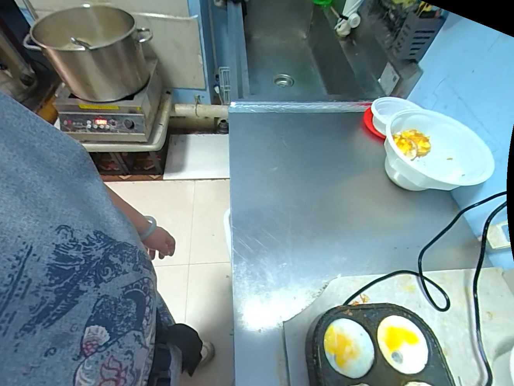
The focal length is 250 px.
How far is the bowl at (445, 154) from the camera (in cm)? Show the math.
Edges: (384, 163), (494, 163)
True size ≈ 28.2 cm
Apparent size = 494 - 384 = 110 px
Distance from the camera = focal length · true size / apparent size = 250 · 28.2 / 110 = 64.1 cm
